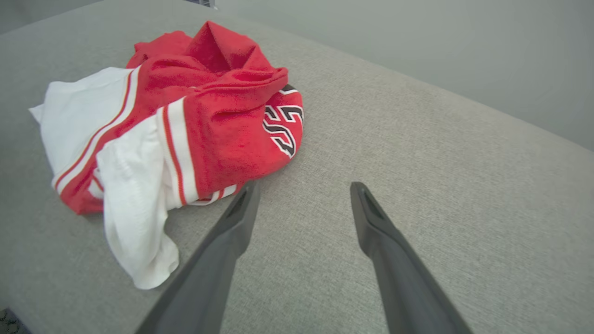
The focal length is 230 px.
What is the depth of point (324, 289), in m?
0.16
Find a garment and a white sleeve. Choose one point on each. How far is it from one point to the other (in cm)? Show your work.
Garment: at (170, 128), depth ≈ 14.7 cm
White sleeve: at (131, 161), depth ≈ 14.3 cm
Difference in the image plane ≈ 3.2 cm
Depth difference = 14.7 − 14.3 = 0.4 cm
Straight-line distance = √(difference in the image plane² + depth difference²) = √(3.2² + 0.4²) = 3.2 cm
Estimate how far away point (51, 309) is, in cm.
15.1
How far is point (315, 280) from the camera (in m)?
0.17
